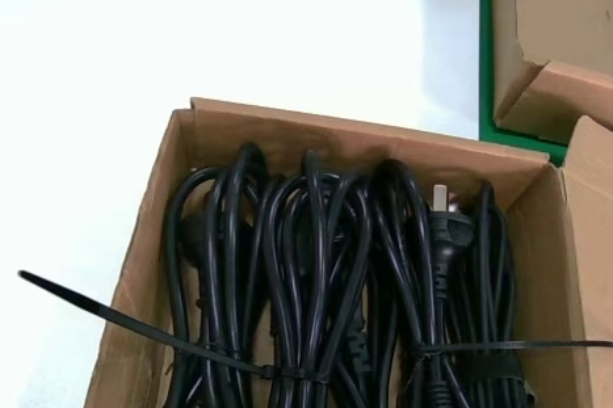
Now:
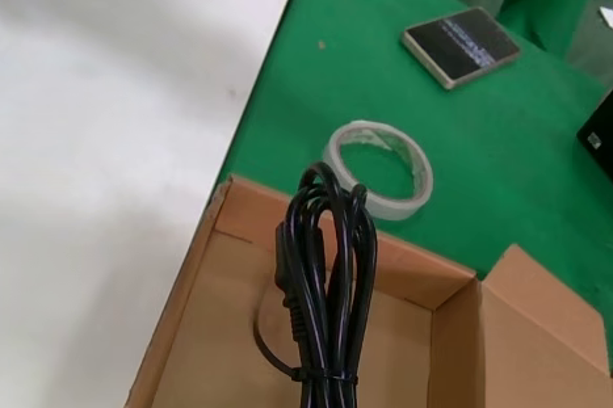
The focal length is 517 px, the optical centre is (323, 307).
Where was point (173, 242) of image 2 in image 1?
out of view
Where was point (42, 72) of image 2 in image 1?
out of view
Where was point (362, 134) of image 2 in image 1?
out of view
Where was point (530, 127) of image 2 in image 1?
out of view
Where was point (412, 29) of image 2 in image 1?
out of view
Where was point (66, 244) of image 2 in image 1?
out of view
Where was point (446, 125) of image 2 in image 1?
out of view
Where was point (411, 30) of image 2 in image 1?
out of view
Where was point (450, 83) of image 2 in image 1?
out of view
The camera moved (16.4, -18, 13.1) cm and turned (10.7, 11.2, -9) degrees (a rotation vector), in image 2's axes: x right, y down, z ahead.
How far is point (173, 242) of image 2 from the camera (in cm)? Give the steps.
In image 1: out of view, so can't triangulate
Depth ≈ 32.7 cm
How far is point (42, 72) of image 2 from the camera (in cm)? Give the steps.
In image 1: out of view, so can't triangulate
Depth ≈ 34.3 cm
